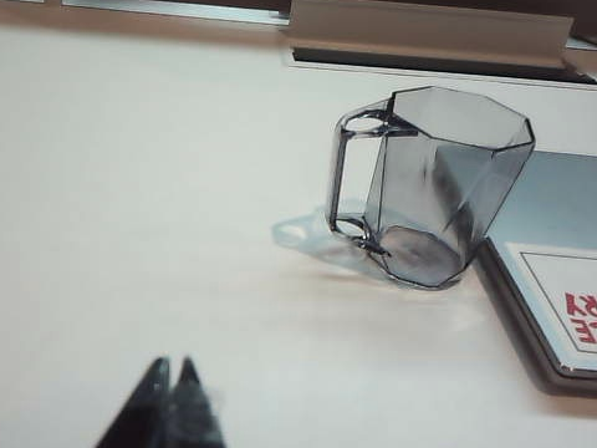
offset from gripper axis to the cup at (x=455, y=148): Right by 12 cm, down by 6 cm
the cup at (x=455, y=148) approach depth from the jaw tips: 19 cm
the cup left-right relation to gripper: Right
